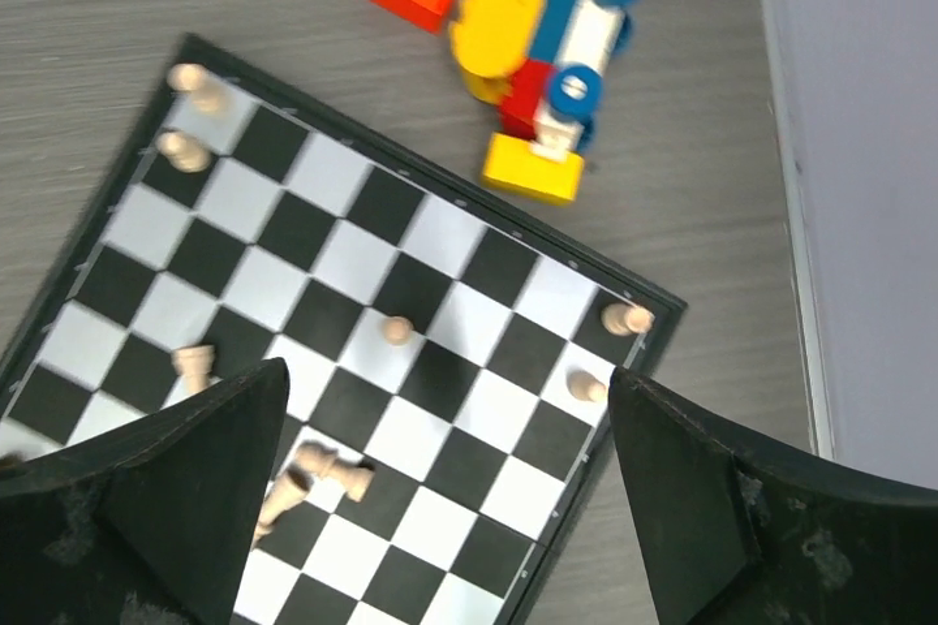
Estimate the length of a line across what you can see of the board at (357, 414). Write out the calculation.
Physical span ≈ 31.3 cm
Edges: (62, 254), (569, 529)
Span in the image = √((569 - 62)² + (529 - 254)²) = 577 px
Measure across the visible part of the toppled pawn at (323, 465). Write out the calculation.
Physical span ≈ 4.4 cm
Edges: (295, 451), (368, 488)
Span in the image = √((368 - 295)² + (488 - 451)²) = 82 px
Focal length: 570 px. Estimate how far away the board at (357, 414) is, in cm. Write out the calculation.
Distance = focal length · physical span / span in the image = 570 · 31.3 / 577 = 30.9 cm
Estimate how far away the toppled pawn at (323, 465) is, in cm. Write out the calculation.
Distance = focal length · physical span / span in the image = 570 · 4.4 / 82 = 30.6 cm
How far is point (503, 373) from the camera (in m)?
0.31
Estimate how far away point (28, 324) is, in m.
0.30
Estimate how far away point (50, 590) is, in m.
0.07
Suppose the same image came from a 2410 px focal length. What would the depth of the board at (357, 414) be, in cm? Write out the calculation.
Distance = focal length · physical span / span in the image = 2410 · 31.3 / 577 = 130.7 cm
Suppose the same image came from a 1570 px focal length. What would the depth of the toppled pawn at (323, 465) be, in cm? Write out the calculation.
Distance = focal length · physical span / span in the image = 1570 · 4.4 / 82 = 84.2 cm
